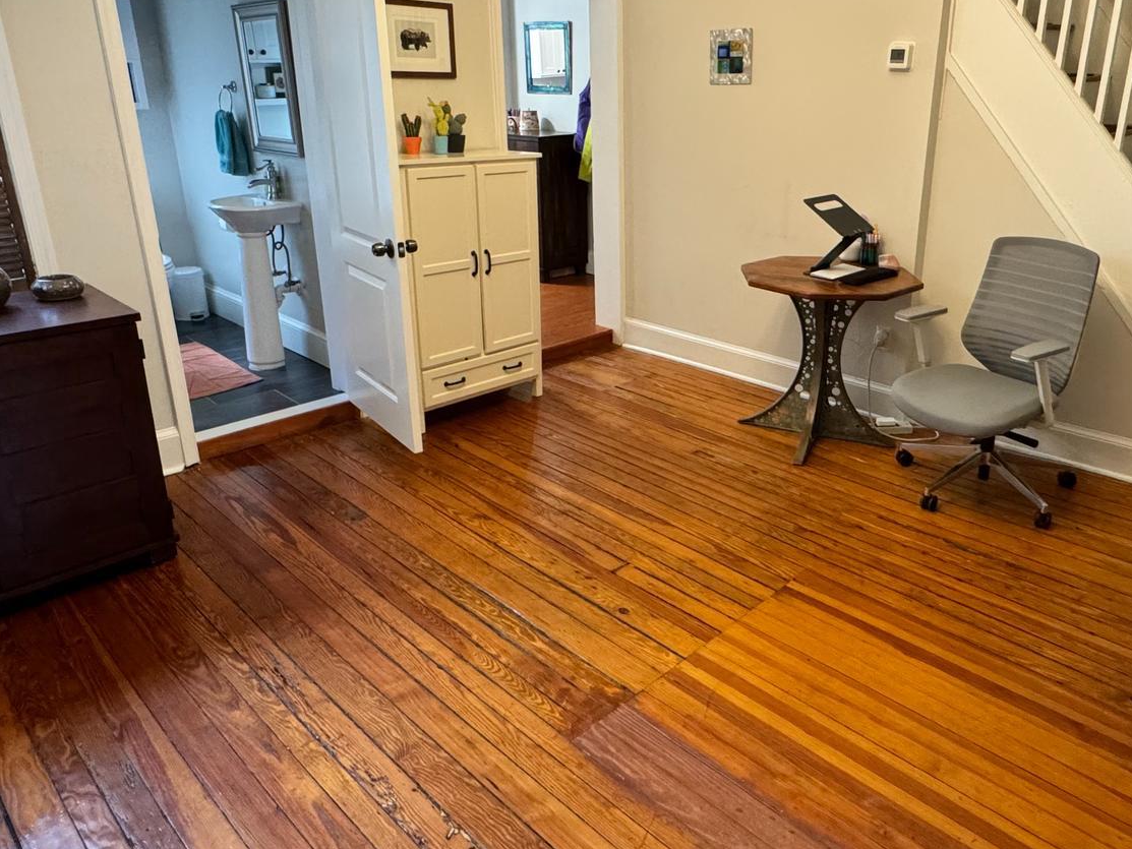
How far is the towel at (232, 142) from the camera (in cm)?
444.9
